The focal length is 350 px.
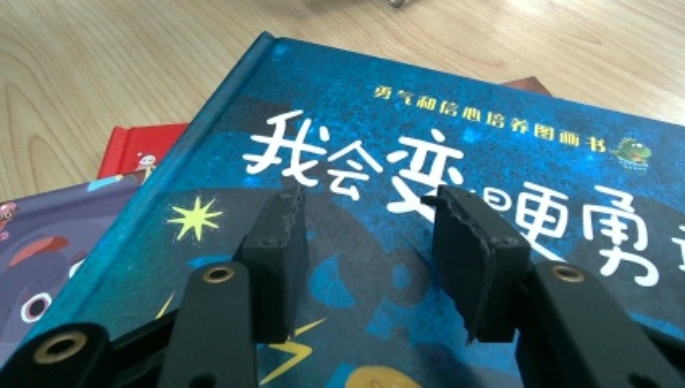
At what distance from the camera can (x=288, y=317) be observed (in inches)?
2.86

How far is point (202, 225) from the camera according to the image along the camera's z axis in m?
0.12

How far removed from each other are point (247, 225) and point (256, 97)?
0.06m

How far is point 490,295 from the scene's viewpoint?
6.9 centimetres

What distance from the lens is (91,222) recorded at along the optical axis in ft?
0.41

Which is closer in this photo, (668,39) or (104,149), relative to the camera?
(104,149)

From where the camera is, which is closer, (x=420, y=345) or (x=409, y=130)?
(x=420, y=345)

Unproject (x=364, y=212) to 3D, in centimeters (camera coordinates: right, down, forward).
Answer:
(0.8, 0.6, 11.7)

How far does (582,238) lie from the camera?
0.367 ft

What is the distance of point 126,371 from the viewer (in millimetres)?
60

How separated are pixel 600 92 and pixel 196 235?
8.41 inches

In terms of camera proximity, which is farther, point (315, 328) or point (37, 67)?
point (37, 67)

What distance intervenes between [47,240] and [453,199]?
0.14m

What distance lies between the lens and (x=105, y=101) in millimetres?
188

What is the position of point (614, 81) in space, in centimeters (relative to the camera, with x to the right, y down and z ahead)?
(15.2, -6.3, 19.3)

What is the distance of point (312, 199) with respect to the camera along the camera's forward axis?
12.0 centimetres

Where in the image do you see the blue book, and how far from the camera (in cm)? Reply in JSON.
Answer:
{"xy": [453, 144], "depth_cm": 13.3}

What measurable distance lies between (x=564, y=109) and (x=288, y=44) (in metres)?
0.12
